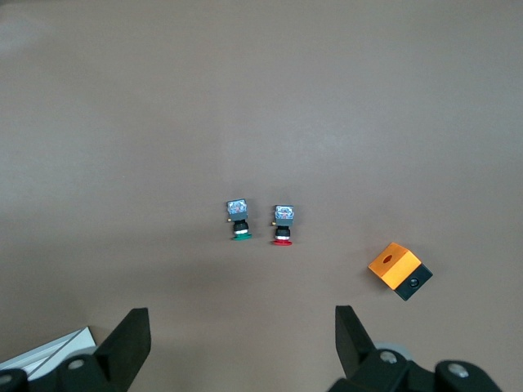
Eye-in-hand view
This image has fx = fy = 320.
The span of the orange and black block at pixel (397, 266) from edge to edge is 0.088 m.
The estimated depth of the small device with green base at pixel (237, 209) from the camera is 0.609 m.
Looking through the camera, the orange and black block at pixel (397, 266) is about 0.569 m away.
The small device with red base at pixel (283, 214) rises 0.029 m from the table.
